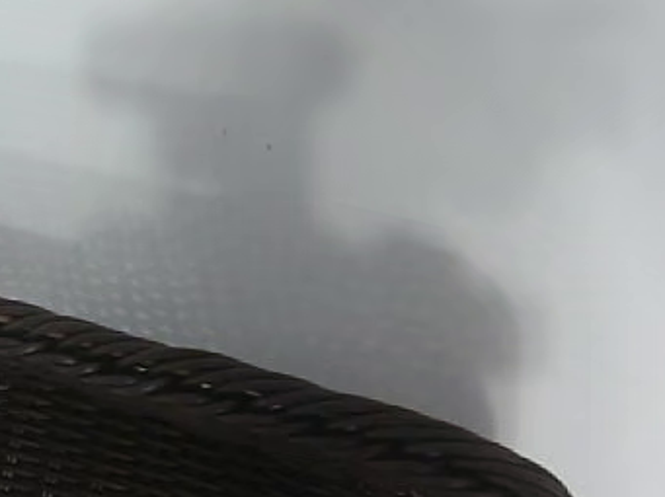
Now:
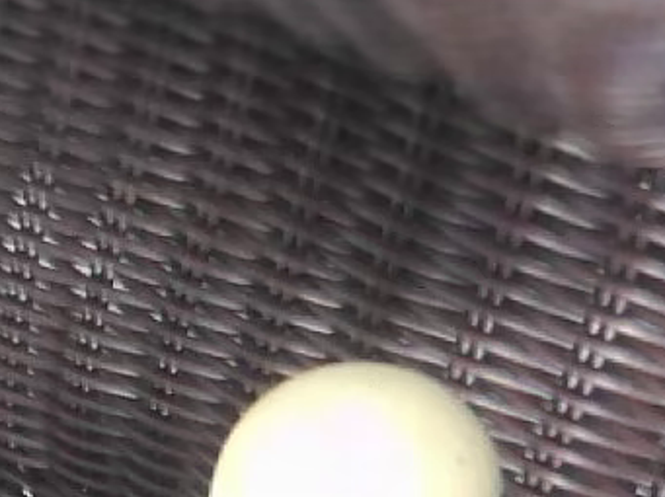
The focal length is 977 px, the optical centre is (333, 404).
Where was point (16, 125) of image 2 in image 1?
[29, 481]
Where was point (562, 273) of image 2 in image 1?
out of view
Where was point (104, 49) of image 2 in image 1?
[78, 438]
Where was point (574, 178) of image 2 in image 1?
[324, 485]
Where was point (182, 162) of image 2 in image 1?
[121, 495]
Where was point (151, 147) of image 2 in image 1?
[104, 488]
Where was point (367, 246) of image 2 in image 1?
out of view
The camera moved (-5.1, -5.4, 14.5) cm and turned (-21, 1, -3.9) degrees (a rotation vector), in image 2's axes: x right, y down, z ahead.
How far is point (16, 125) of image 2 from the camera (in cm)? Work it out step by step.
Same point in image 1: (29, 481)
Lens distortion: small
With the camera's turn undone = (29, 481) rotated by (21, -1, 3.9) degrees = (4, 91)
Parallax in y = 91 − 125 = -34 px
Pixels from centre = 91 − 404 = -313 px
Depth = (focal length × move down − pixels from centre × move ahead) ÷ parallax = (977 × (-5.4) − (-313) × 14.5) ÷ (-34) = (-5275.8 − (-4538.5)) ÷ (-34) = -737.3 ÷ (-34) = 21.7 cm
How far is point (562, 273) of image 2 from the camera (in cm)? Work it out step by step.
Same point in image 1: out of view, so can't triangulate
Estimated depth ≈ 18.7 cm
